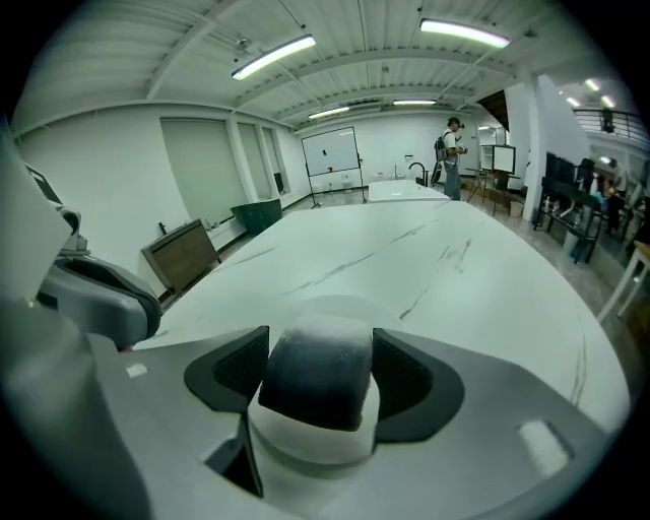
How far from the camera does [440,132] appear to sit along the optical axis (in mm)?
3490

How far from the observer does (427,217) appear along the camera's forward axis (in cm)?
37.8

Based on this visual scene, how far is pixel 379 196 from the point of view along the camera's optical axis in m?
1.547

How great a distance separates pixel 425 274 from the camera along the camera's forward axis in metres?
0.207

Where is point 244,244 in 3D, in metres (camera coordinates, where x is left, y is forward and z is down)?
(1.529, 2.736, -0.231)

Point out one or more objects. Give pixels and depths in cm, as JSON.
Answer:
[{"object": "plate", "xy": [340, 303], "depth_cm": 19.6}, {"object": "brown cabinet", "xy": [183, 253], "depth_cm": 152.2}, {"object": "green bin", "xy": [253, 215], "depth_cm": 277.2}]

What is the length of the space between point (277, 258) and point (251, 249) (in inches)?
4.68

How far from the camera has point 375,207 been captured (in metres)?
0.523

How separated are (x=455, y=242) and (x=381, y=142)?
18.783ft

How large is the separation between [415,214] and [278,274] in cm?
41.4

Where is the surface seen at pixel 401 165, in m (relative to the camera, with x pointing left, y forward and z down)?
(-2.658, 4.488, -3.137)

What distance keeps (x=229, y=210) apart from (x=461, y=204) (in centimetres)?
363.3

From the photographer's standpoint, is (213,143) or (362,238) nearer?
(362,238)

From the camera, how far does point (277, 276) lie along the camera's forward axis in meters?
0.272

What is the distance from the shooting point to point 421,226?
1.107 ft

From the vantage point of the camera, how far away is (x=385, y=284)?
20.8 cm

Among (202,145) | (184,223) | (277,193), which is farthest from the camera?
(277,193)

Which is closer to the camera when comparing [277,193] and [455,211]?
[455,211]
